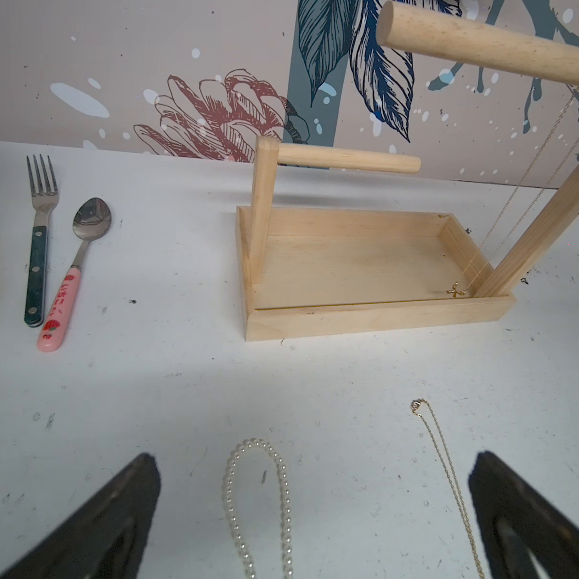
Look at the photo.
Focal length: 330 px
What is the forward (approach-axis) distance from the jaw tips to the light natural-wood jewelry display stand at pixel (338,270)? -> The approach depth from the fingertips to the light natural-wood jewelry display stand at pixel (338,270) is about 29.4 centimetres.
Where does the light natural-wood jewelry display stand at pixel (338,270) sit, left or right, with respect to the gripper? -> The lateral correction needed for the light natural-wood jewelry display stand at pixel (338,270) is to the right.
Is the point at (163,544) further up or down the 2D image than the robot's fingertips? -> The point at (163,544) is further down in the 2D image.
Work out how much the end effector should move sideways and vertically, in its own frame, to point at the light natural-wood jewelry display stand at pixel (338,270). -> The in-plane displacement from the gripper axis to the light natural-wood jewelry display stand at pixel (338,270) amounts to 3.2 centimetres to the right and 7.6 centimetres down.
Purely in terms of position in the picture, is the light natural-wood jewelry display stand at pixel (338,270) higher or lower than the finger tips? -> The light natural-wood jewelry display stand at pixel (338,270) is higher in the picture.
